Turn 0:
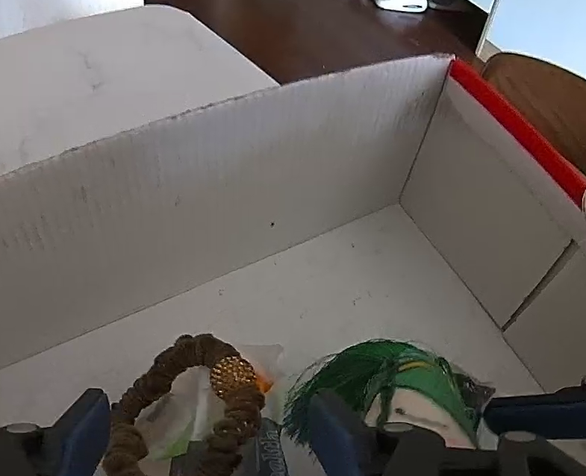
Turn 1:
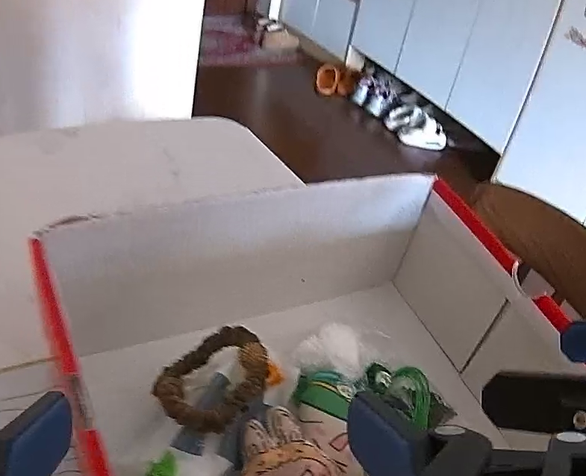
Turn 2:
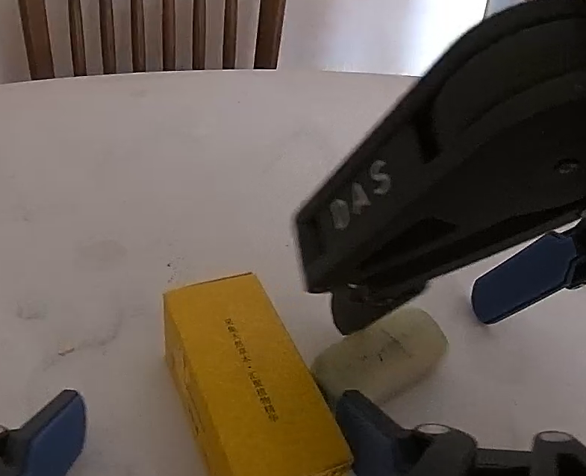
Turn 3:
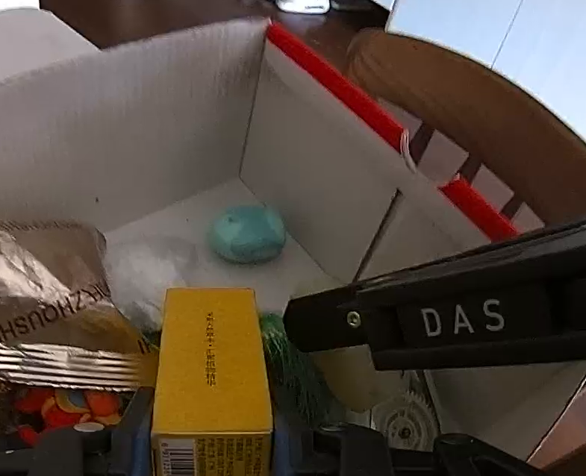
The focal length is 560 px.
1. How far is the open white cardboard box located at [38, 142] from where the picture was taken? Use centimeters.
21.8
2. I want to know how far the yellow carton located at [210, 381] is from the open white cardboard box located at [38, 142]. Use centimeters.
14.2
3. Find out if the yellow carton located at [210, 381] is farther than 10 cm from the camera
Yes
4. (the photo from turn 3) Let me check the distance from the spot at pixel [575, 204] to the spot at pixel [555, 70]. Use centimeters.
135.5
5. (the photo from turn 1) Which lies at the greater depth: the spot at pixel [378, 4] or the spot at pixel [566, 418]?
spot at pixel [378, 4]
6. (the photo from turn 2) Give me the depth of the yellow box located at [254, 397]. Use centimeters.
14.1
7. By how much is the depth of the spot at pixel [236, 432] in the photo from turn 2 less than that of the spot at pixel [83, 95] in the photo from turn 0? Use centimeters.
23.5
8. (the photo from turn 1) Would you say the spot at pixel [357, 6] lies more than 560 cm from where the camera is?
No
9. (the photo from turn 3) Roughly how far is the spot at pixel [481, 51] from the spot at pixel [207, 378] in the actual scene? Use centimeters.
182.2
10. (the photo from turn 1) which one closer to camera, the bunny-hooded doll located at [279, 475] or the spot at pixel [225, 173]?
bunny-hooded doll located at [279, 475]
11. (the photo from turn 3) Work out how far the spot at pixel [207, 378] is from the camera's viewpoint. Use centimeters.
13.7
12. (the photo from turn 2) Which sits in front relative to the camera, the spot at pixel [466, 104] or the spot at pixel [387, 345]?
spot at pixel [466, 104]
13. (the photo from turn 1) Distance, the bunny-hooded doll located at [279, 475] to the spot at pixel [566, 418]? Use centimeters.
16.8
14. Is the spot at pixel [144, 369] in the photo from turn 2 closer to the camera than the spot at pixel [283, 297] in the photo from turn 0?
Yes
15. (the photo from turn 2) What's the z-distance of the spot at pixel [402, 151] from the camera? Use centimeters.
9.1
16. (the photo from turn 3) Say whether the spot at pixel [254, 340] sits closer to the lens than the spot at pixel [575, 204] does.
Yes
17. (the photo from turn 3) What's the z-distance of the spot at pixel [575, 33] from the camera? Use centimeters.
144.0
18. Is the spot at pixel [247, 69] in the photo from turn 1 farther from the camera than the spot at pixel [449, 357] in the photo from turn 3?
Yes
